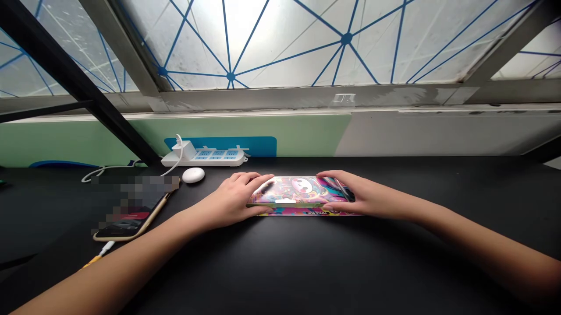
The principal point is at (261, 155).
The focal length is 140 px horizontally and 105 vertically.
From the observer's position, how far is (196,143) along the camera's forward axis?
43.0cm

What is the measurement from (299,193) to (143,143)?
47.1 centimetres

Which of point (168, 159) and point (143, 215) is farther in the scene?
point (168, 159)

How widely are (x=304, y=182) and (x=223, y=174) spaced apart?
0.704ft

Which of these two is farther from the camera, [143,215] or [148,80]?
[148,80]

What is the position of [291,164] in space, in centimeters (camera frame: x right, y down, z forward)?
(9.0, 3.5, 41.8)

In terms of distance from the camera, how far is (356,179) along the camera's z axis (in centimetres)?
25.3

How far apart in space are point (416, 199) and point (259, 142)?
35.0 cm

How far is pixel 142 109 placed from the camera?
462 millimetres

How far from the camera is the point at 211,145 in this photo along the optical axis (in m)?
0.442

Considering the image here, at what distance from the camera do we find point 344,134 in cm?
39.5

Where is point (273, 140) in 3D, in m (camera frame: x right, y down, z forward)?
(0.033, -0.064, 0.410)

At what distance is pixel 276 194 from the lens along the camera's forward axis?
267mm

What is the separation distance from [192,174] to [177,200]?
0.080 meters

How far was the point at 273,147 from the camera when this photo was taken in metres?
0.429

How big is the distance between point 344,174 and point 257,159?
0.873ft

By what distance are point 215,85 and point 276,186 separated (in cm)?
37.8

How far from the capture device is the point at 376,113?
1.138ft

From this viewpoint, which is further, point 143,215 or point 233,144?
point 233,144

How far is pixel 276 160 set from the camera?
455 millimetres

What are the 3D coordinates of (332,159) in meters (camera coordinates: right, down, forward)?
(0.220, 0.012, 0.435)
